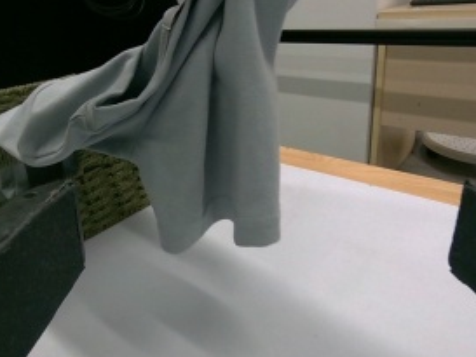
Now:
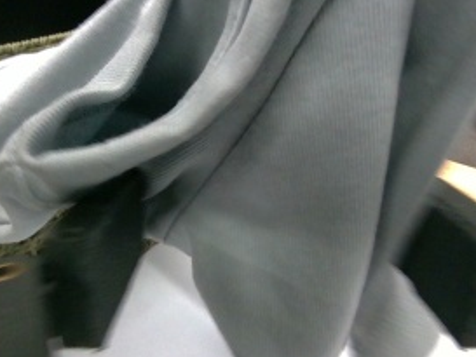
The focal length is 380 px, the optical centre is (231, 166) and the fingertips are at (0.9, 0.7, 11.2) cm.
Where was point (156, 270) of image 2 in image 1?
[129, 231]
